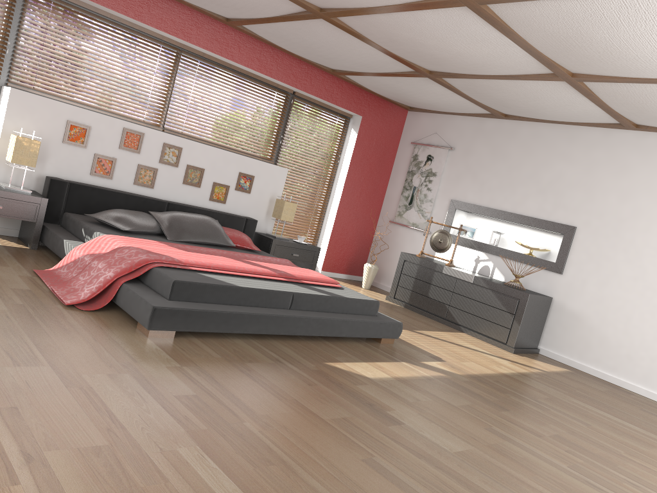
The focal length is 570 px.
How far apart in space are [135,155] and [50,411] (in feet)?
12.1

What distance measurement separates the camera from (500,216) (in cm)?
649

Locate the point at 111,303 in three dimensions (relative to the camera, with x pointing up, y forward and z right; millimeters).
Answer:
(-364, 3632, -1384)

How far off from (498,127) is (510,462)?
4762 millimetres

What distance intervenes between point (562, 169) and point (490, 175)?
2.81 ft

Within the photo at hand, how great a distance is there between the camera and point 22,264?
400 centimetres

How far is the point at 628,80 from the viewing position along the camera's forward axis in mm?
4067

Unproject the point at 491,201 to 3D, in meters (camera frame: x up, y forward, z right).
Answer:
(0.52, 6.62, 1.90)

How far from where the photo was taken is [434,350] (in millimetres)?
4774

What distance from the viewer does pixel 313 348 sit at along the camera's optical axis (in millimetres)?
3860

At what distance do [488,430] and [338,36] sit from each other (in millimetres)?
3416

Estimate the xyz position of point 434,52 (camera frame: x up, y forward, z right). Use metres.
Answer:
(1.52, 4.48, 0.83)

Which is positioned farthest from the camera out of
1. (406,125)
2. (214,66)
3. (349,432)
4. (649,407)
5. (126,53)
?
(406,125)

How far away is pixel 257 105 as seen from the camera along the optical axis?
641cm

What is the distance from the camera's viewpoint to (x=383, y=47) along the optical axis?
4873 millimetres

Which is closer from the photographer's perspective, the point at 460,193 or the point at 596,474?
the point at 596,474

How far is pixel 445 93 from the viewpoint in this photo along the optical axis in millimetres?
5910

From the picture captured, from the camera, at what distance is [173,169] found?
5629 mm

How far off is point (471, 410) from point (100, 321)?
7.32 feet

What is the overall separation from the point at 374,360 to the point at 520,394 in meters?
1.11

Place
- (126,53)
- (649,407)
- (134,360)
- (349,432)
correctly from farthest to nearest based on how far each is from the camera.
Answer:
1. (126,53)
2. (649,407)
3. (134,360)
4. (349,432)

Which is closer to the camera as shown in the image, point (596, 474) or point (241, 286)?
point (596, 474)

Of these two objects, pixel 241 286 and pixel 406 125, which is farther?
pixel 406 125
